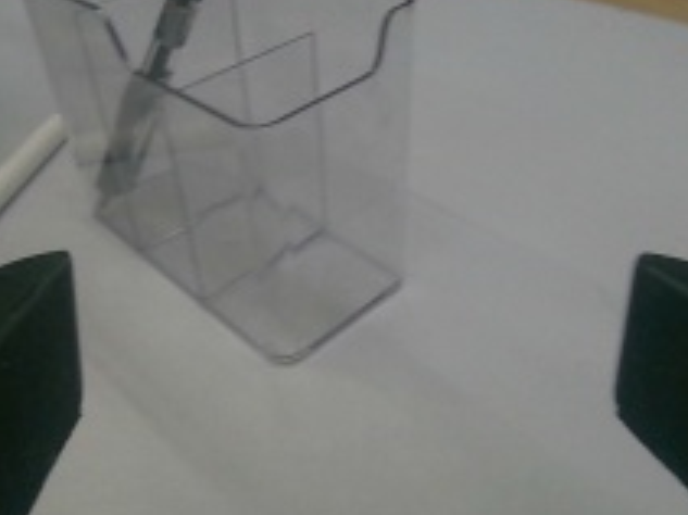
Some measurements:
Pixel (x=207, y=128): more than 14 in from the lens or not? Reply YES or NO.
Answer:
NO
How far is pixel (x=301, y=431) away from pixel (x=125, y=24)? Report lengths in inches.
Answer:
5.9 in
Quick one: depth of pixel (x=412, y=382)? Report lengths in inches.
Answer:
8.6 in
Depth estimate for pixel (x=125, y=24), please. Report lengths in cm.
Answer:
23.7 cm
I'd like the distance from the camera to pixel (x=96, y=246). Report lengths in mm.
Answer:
273 mm
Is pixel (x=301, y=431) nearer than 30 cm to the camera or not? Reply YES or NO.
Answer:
YES
